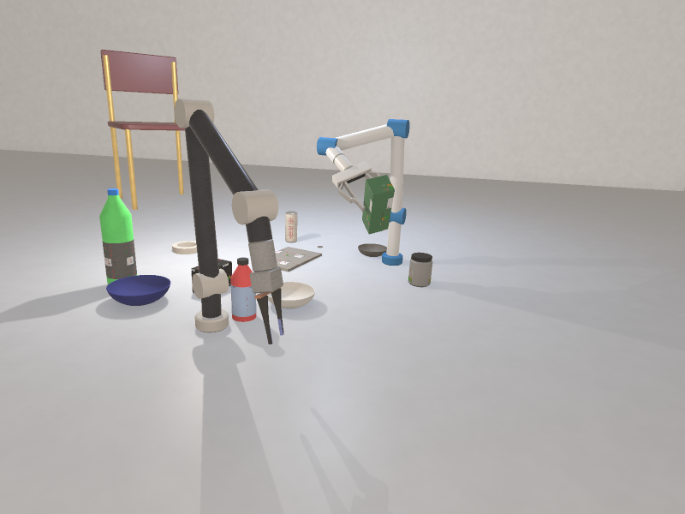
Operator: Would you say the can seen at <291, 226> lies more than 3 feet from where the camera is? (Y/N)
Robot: Y.
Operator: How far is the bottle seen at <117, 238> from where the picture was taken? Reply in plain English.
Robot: Along the camera's viewing axis, the bottle seen at <117, 238> is 4.5 feet out.
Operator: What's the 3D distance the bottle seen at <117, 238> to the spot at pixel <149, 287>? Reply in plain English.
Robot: The real-world distance between the bottle seen at <117, 238> and the spot at pixel <149, 287> is approximately 0.6 feet.
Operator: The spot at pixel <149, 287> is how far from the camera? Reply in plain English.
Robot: Looking through the camera, the spot at pixel <149, 287> is about 4.6 feet away.
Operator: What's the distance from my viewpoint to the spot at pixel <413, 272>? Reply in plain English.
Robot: The spot at pixel <413, 272> has a depth from the camera of 5.1 feet.
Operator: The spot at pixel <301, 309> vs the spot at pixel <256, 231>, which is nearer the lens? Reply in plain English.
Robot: Checking the spot at pixel <301, 309> against the spot at pixel <256, 231>, the one with less depth is the spot at pixel <256, 231>.
